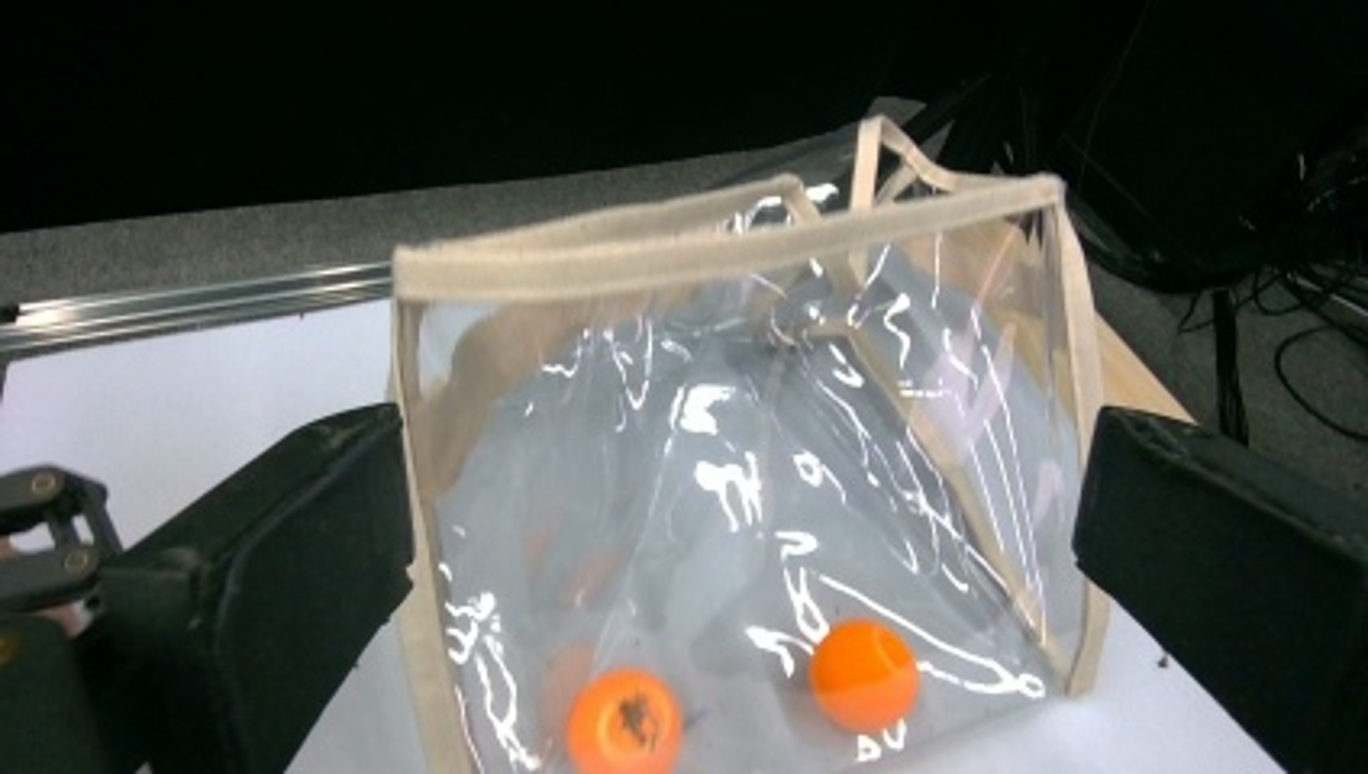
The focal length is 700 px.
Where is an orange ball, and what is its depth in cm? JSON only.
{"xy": [863, 672], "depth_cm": 26.2}
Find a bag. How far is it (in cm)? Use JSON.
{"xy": [746, 395], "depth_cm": 36.7}
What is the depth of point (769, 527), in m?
0.32
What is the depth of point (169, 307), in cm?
115.9
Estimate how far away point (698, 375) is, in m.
0.37
